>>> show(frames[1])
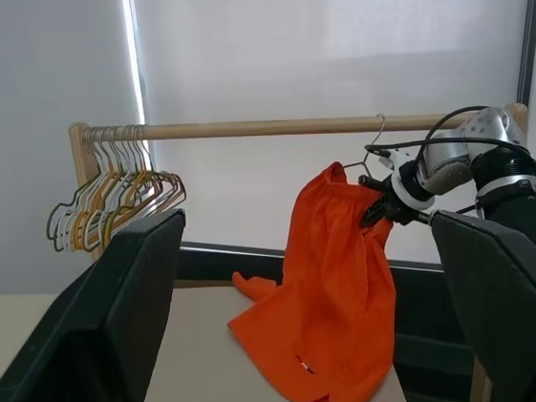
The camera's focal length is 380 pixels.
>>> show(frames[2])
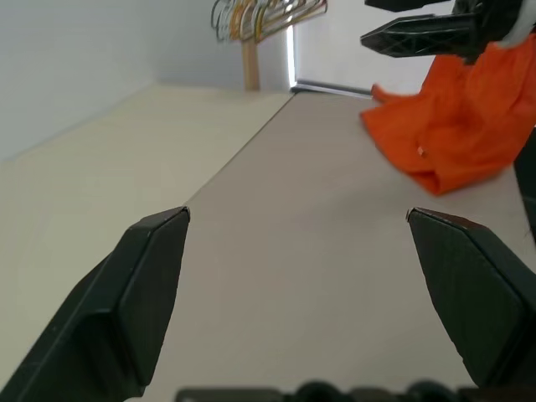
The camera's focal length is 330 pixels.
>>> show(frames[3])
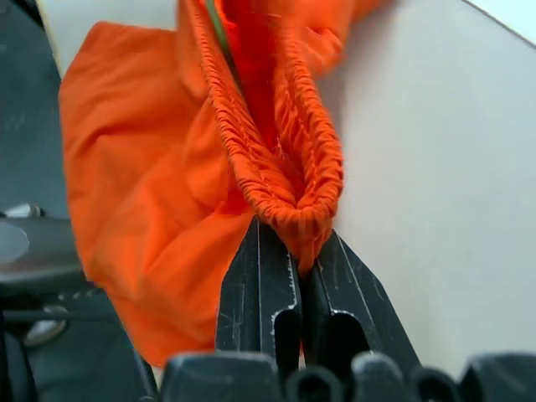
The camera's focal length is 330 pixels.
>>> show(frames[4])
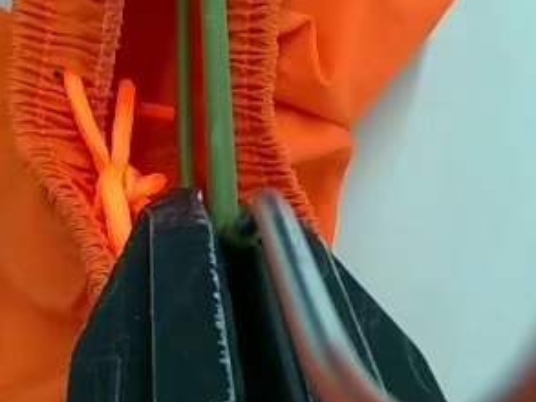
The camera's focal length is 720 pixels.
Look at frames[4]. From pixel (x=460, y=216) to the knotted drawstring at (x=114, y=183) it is 8.0 inches.
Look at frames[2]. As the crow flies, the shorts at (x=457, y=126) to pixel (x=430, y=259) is 19.1 inches.
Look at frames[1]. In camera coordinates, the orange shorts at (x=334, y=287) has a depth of 21.7 inches.
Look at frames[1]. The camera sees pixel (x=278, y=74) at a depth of 34.8 inches.
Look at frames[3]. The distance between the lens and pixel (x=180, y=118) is 8.7 inches.
